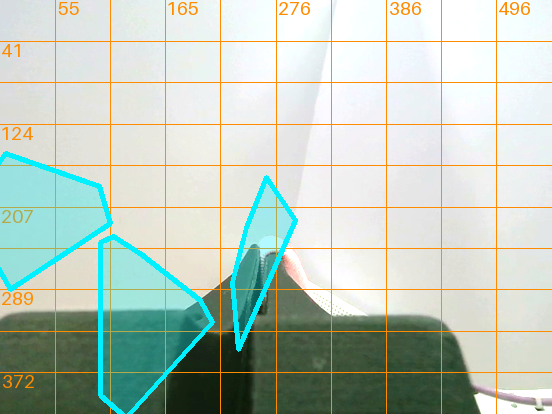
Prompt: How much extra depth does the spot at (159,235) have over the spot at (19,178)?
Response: About 9.1 in

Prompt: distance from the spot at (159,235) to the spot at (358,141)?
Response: About 21.7 in

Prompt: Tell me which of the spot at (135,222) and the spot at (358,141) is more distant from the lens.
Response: The spot at (358,141)

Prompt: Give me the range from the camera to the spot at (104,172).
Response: About 24.5 in

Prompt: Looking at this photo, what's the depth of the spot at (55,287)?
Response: About 25.3 in

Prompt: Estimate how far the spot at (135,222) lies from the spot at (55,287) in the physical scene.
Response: About 7.5 in

